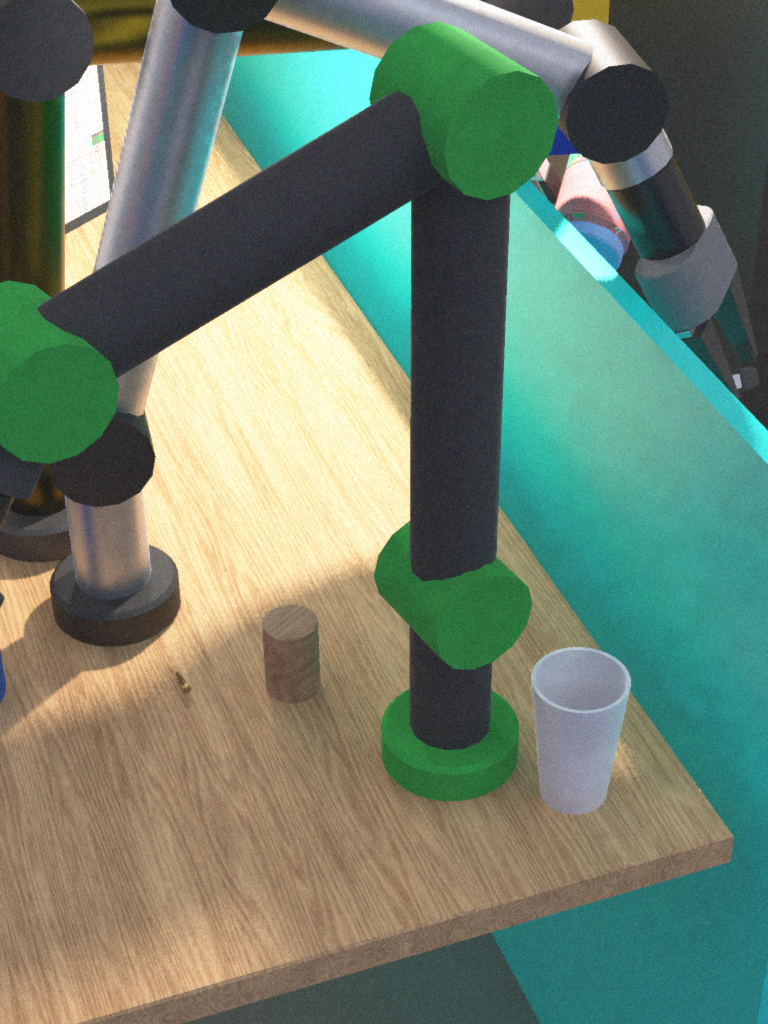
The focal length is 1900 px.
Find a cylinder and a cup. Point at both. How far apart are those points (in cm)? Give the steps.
Cylinder: at (291, 653), depth ≈ 145.7 cm
Cup: at (577, 734), depth ≈ 133.1 cm
Offset in the image plane ≈ 21.2 cm
Depth offset = 145.7 - 133.1 = 12.6 cm
Distance = sqrt(offset in the image plane^2 + depth offset^2) = sqrt(21.2^2 + 12.6^2) = 24.7 cm
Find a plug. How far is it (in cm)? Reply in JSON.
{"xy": [745, 378], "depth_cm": 158.6}
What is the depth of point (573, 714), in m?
1.318
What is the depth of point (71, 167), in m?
1.805
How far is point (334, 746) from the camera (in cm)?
144.9
